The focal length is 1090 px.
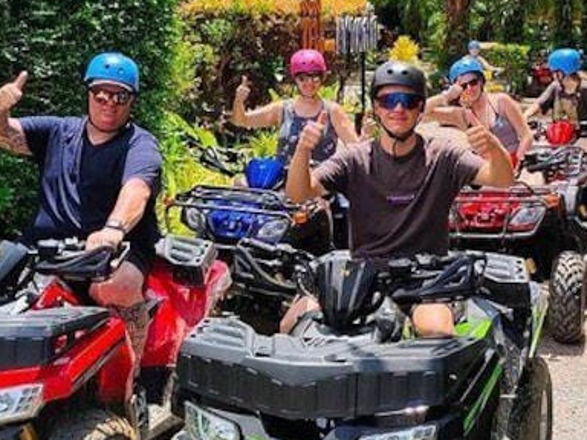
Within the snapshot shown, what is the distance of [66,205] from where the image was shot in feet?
16.2

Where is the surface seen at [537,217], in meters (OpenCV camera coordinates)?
(1.51, -0.01, 6.65)

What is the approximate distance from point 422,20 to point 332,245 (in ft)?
91.9

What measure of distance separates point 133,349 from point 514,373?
1.67m

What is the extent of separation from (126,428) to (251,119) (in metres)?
4.07

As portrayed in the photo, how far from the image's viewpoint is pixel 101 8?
733 cm

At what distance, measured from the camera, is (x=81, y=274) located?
4.28 meters

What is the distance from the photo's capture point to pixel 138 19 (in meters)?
7.69

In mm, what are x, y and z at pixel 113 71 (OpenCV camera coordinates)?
(-777, -650, 4807)

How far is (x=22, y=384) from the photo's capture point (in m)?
4.00

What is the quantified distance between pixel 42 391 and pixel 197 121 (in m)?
8.40

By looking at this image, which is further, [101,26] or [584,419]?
[101,26]

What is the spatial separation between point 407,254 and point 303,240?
2268mm

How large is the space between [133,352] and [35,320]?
0.76 meters

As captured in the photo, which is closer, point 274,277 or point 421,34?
point 274,277

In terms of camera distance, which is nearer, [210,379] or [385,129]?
[210,379]

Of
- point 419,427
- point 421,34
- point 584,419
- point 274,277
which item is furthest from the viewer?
point 421,34

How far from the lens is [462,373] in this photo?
3.55m

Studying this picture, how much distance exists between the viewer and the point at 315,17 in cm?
1473

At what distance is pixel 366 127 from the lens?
11446mm

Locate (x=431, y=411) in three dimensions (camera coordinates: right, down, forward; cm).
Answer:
(44, 61, 343)

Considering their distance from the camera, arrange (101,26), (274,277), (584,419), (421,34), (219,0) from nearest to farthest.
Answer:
(274,277), (584,419), (101,26), (219,0), (421,34)

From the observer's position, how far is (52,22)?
23.2ft
